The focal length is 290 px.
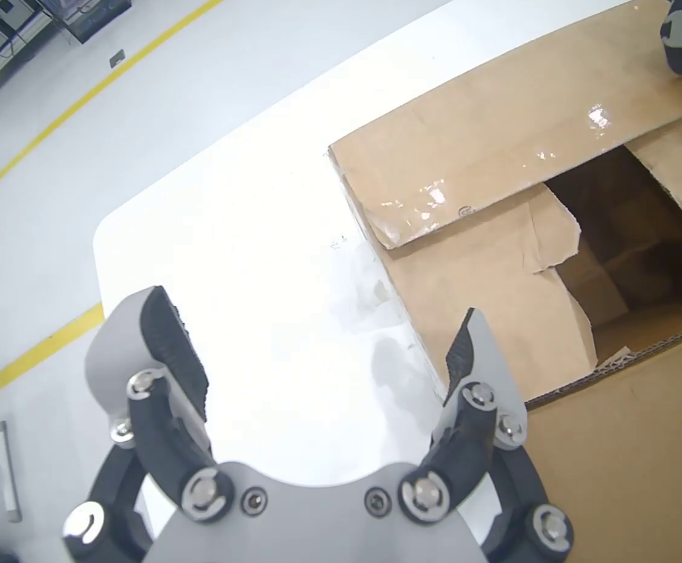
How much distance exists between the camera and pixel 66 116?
163.9 cm

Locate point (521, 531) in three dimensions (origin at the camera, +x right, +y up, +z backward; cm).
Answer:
(4.4, -5.9, -6.5)

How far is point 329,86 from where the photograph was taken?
1.556 feet

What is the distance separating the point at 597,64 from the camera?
22.2 cm

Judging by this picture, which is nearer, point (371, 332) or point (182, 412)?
point (182, 412)

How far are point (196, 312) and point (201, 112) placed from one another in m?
1.375

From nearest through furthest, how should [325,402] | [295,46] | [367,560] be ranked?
[367,560], [325,402], [295,46]

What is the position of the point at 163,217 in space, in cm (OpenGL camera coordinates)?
(-30.7, 11.2, -48.2)

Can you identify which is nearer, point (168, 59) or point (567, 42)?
point (567, 42)

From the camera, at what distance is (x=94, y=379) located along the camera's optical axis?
7.8cm

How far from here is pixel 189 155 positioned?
1.326m

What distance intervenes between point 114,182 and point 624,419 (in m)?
1.900

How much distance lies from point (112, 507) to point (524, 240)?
241mm

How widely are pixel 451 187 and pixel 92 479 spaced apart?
5.272ft

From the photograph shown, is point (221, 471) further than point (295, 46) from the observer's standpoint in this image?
No

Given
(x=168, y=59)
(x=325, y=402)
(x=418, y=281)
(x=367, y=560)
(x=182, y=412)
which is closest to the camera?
(x=367, y=560)

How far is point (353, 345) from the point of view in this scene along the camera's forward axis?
366 millimetres

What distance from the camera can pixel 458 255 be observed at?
0.677 ft

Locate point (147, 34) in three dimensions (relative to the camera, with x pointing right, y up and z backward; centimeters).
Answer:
(-118.1, 152.6, -165.9)

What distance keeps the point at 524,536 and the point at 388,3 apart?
6.039 feet

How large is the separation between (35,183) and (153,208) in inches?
74.95

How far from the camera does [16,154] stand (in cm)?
167.6

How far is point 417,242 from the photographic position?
216 mm
